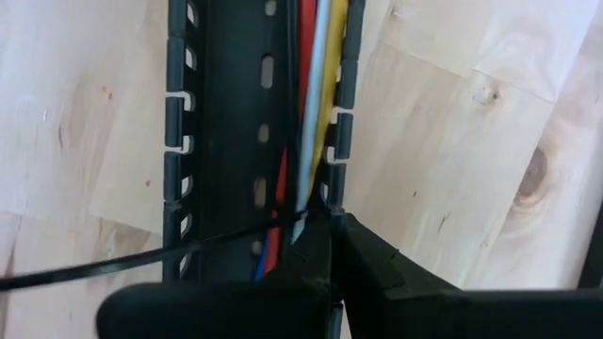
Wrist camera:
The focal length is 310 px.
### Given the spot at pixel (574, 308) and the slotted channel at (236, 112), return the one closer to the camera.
the spot at pixel (574, 308)

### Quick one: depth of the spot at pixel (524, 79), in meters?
0.127 m

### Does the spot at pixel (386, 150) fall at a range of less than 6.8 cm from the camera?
no

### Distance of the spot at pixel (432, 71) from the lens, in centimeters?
12.3 cm

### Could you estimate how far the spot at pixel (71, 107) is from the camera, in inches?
4.5 in

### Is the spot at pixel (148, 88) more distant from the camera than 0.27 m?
no

